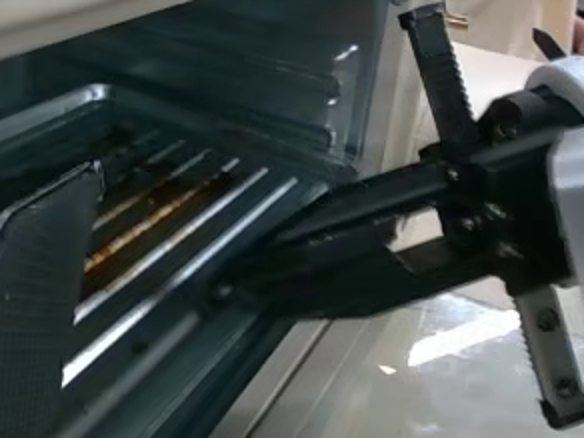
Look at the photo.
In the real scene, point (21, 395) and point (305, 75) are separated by 28 cm, point to point.
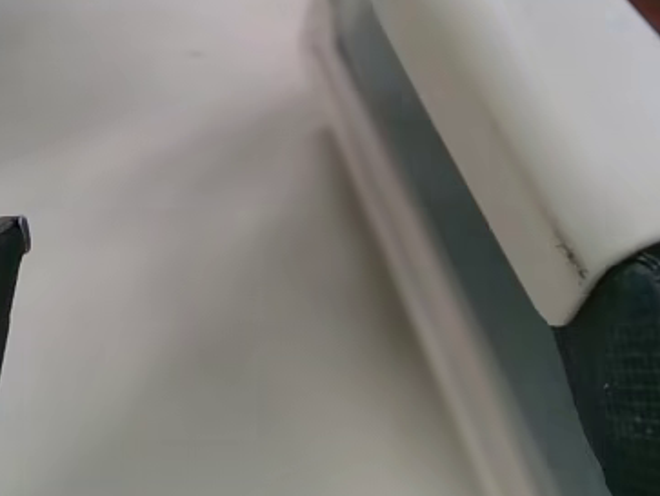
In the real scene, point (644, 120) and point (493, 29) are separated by 2 cm, point to point.
